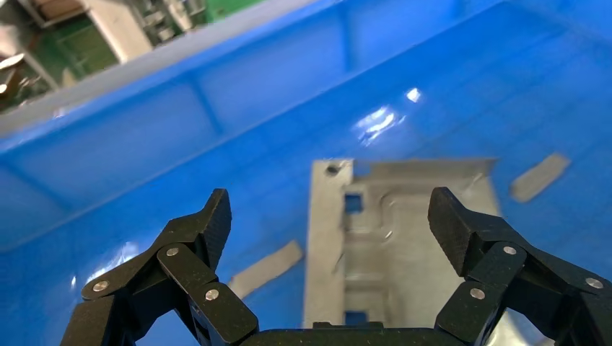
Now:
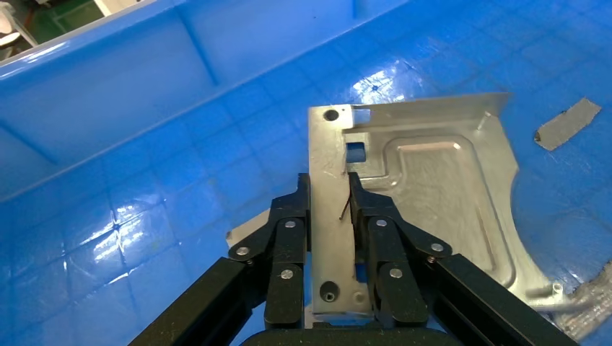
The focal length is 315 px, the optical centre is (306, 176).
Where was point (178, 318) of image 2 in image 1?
on the gripper
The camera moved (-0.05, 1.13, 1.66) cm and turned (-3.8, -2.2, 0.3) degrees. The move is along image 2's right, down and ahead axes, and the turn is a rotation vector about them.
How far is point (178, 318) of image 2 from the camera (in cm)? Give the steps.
Match in image 1: it moves with the camera, so can't triangulate
Depth ≈ 8.1 cm
